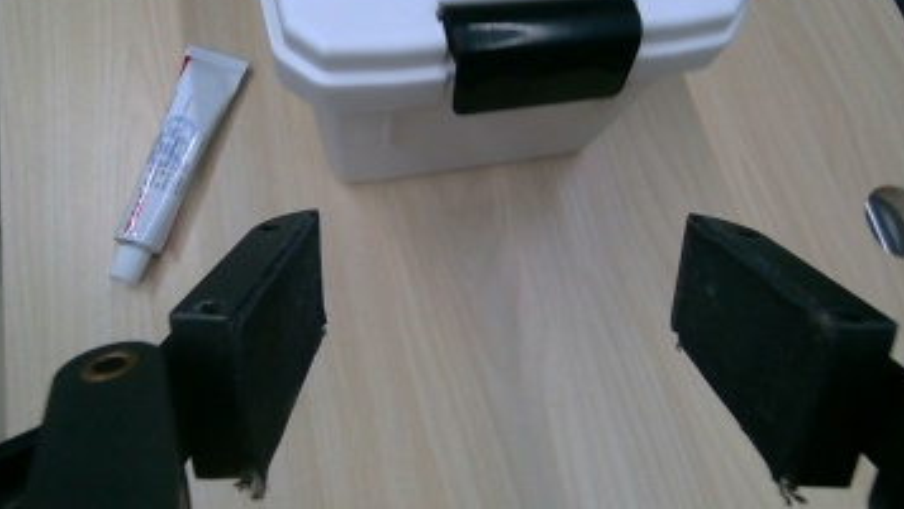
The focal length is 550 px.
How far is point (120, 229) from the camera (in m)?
0.266
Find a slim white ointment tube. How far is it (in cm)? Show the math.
Location: (211, 72)
Endpoints: (130, 283), (218, 53)
Size in pixels = √((218 - 130)² + (283 - 53)²) = 246 px
Real size ≈ 13.4 cm
Depth = focal length × real size / size in pixels = 550 × 13.4 / 246 = 30.0 cm
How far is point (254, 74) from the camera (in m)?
0.322
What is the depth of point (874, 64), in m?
0.394
